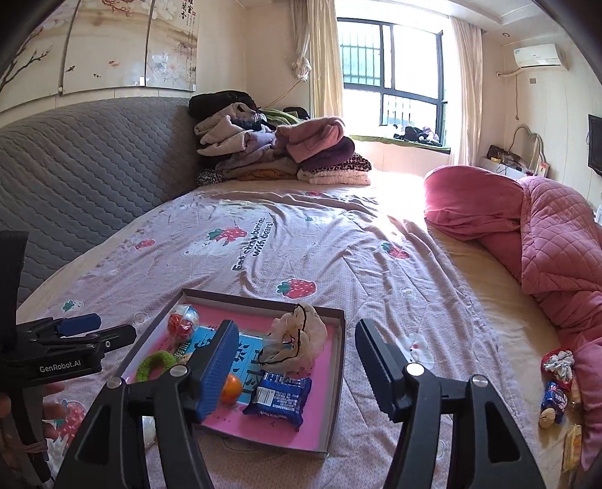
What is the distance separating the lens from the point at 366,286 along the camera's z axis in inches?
17.92

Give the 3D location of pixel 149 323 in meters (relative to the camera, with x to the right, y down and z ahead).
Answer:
(-0.278, 0.139, 0.347)

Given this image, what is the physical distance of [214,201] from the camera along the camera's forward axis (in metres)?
0.895

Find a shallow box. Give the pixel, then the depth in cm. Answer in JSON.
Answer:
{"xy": [338, 363], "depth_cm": 28.8}

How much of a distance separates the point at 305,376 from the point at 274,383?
5.3 centimetres

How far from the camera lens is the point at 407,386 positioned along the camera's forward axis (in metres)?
0.069

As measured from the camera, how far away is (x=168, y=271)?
19.36 inches

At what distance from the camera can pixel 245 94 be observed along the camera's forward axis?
1280 millimetres

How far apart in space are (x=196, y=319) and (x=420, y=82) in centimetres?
381.1

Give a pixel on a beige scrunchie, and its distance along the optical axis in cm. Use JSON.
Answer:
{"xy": [297, 340], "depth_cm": 29.4}

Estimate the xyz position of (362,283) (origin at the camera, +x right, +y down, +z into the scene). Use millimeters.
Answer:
(126, 79, 463)

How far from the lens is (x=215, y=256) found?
548mm

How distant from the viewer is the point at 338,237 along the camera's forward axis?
611 mm

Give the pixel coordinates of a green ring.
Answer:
(155, 363)

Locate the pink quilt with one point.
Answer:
[550, 232]

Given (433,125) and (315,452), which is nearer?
(315,452)

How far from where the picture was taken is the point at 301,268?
0.509 meters

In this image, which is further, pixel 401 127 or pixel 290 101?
pixel 401 127

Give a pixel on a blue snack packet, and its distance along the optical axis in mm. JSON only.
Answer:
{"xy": [280, 395], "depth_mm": 230}

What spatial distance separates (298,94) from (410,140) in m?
1.453

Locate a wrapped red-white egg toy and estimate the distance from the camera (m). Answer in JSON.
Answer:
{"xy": [182, 324], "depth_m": 0.308}

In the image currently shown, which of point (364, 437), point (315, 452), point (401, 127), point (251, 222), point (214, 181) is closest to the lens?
point (315, 452)

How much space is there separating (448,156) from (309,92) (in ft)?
5.989
